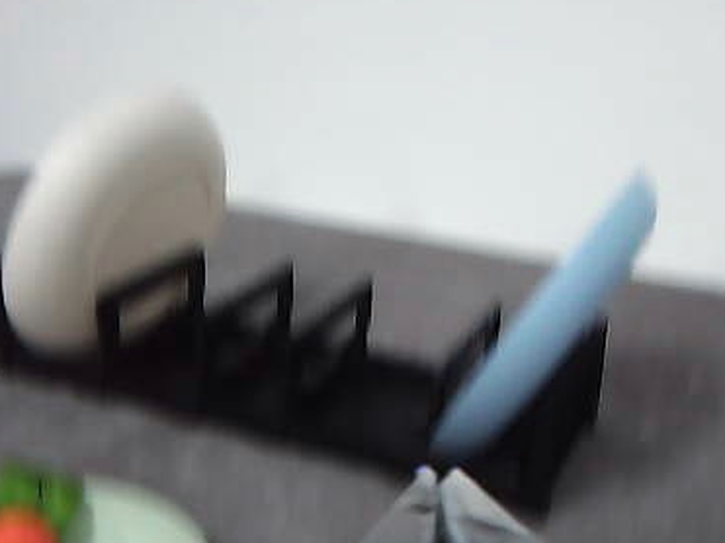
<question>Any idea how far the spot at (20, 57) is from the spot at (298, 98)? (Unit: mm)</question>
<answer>349 mm</answer>
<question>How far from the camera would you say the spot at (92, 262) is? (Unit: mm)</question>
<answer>544 mm</answer>
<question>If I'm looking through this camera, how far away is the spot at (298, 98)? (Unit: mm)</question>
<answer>891 mm</answer>
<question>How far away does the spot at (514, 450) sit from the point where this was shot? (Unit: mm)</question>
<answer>478 mm</answer>
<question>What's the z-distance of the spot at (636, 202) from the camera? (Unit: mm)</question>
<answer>405 mm</answer>
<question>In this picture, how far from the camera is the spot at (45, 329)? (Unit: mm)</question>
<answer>559 mm</answer>
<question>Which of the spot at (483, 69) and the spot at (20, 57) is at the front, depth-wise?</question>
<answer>the spot at (483, 69)</answer>
